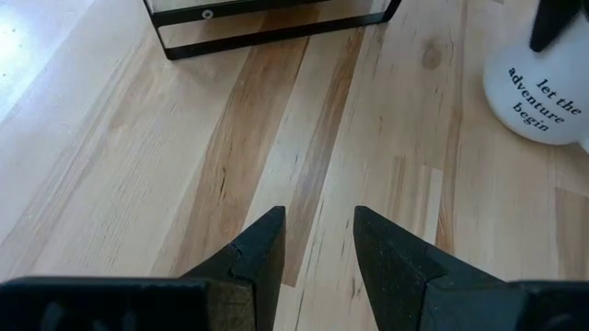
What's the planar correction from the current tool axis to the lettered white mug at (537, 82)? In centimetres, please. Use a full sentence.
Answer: It's 15.4 centimetres right and 4.2 centimetres up in the gripper's frame.
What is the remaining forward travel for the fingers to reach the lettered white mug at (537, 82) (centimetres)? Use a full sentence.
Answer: The along-axis distance from the fingertips to the lettered white mug at (537, 82) works out to 11.4 centimetres.
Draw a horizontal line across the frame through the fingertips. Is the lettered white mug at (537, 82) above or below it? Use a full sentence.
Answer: In the frame, the lettered white mug at (537, 82) is above the fingertips.
